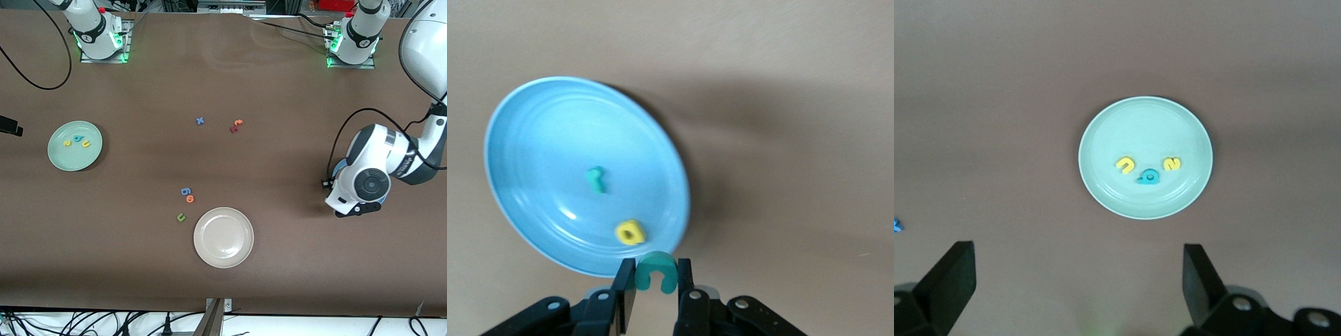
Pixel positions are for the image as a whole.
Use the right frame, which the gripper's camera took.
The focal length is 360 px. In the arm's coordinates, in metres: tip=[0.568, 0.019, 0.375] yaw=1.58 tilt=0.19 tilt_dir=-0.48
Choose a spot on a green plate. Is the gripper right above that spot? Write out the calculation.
Green plate: at (1104, 176)
Spot straight below the gripper: (1118, 91)
Gap right in the image ≈ -0.023 m
Gap up in the image ≈ -0.135 m
Image right, in the arm's axes = (cos(yaw), sin(yaw)) = (cos(1.58), sin(1.58)) = (-0.009, 1.000)
Image up, in the arm's axes = (-sin(yaw), cos(yaw)) = (-1.000, -0.009)
Move = gap right × image right + gap up × image up = -0.023 × (-0.009, 1.000) + (-0.135) × (-1.000, -0.009) = (0.135, -0.022) m
Goal = tip + move = (0.568, 0.019) + (0.135, -0.022) = (0.703, -0.003) m
Length of the move = √(0.135² + (-0.022)²) = 0.137 m
Lined up (within 0.02 m)? 0.137 ≥ 0.02, so no
